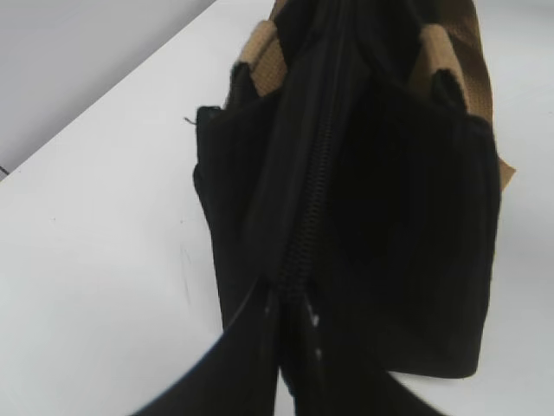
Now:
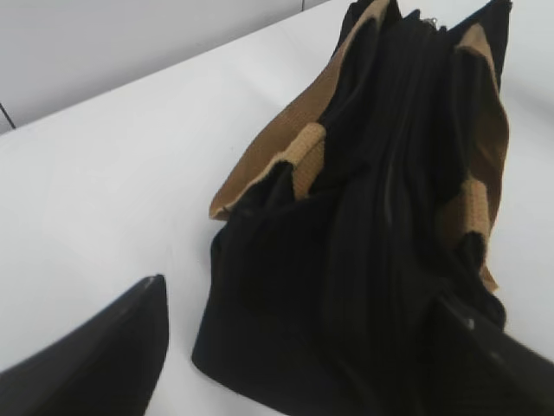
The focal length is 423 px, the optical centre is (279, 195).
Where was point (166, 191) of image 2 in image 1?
[179, 202]
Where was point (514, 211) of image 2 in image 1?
[537, 109]
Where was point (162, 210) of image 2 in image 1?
[180, 221]
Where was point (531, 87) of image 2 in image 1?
out of view
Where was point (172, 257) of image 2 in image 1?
[202, 262]
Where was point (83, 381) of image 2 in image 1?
on the gripper
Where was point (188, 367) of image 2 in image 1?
hidden
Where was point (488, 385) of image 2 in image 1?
on the gripper
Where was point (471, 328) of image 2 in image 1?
on the gripper
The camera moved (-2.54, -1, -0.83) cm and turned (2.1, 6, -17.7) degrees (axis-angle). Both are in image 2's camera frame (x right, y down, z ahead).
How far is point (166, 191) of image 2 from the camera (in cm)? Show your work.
Same point in image 1: (179, 202)
Lens distortion: small
Without the rotation = (179, 202) rotated by (-2.1, -6, 17.7) degrees = (132, 179)
Parallax in x = 132 - 166 = -34 px
Pixels from centre = 132 - 279 = -147 px
Depth = (focal length * move right - pixels from centre * move ahead) / parallax = (423 * (-2.54) - (-147) * (-0.83)) / (-34) = (-1074.42 - 122.01) / (-34) = -1196.43 / (-34) = 35.2 cm
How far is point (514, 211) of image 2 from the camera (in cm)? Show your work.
Same point in image 1: (537, 109)
Lens distortion: small
Without the rotation = (537, 109) rotated by (-2.1, -6, 17.7) degrees = (490, 200)
Parallax in x = 490 - 514 = -24 px
Pixels from centre = 490 - 279 = 211 px
Depth = (focal length * move right - pixels from centre * move ahead) / parallax = (423 * (-2.54) - 211 * (-0.83)) / (-24) = (-1074.42 - (-175.13)) / (-24) = -899.29 / (-24) = 37.5 cm
